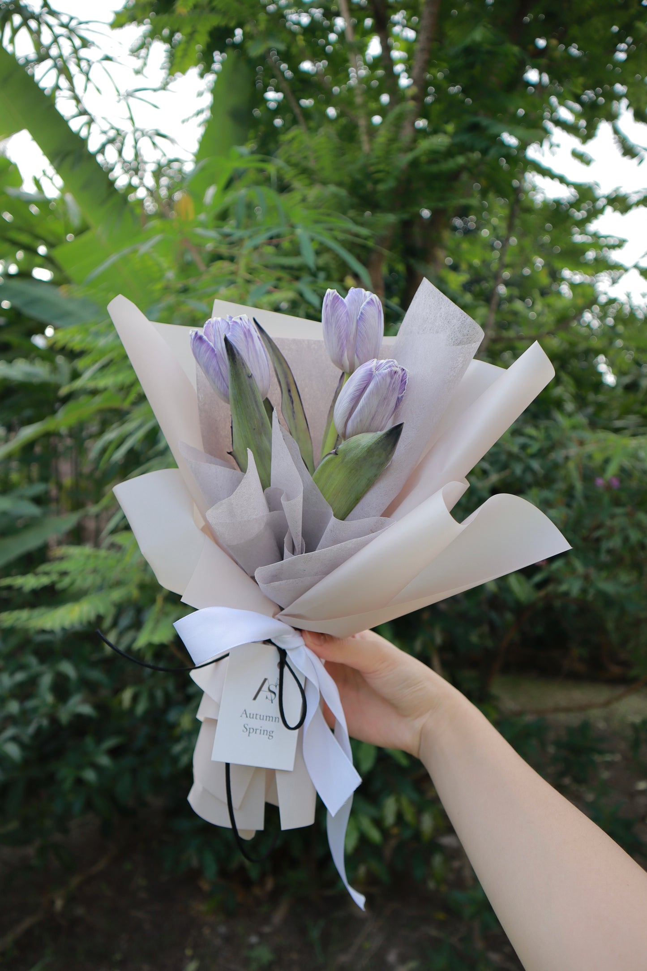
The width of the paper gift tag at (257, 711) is 5.4 centimetres.
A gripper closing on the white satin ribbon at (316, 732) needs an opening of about 2.1 centimetres.
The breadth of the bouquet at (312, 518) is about 30.0 centimetres.
